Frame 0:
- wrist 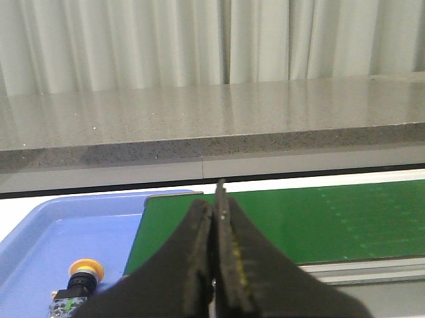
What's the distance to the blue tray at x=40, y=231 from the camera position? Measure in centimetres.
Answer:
48.7 centimeters.
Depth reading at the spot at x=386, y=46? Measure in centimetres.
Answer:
121.5 centimeters.
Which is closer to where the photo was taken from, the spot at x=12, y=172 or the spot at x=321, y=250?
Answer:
The spot at x=321, y=250.
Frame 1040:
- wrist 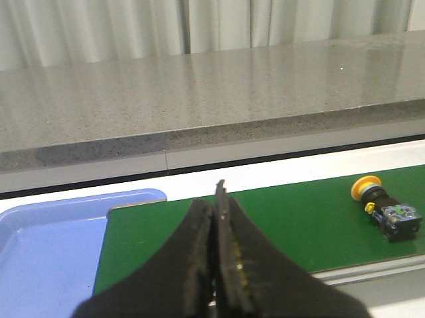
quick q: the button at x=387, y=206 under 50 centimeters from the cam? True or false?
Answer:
True.
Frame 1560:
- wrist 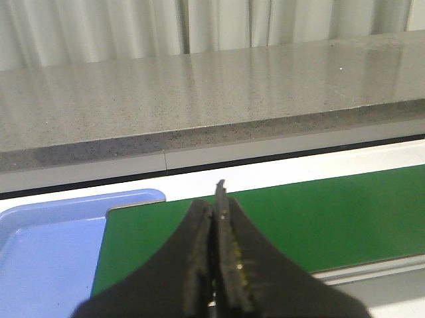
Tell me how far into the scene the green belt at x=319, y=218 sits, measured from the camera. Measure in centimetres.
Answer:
39.5 centimeters.
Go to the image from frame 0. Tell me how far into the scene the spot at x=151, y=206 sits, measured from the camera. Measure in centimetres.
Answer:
42.2 centimeters.
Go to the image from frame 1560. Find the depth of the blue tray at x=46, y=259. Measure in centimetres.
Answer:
45.6 centimeters.
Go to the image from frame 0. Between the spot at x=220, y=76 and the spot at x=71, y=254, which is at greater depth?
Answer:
The spot at x=220, y=76.
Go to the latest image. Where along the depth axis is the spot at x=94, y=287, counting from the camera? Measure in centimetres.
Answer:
33.4 centimeters.
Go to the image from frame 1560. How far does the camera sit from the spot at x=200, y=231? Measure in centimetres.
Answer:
9.2 centimeters.
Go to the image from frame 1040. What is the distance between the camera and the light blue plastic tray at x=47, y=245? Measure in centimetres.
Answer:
47.9 centimeters.
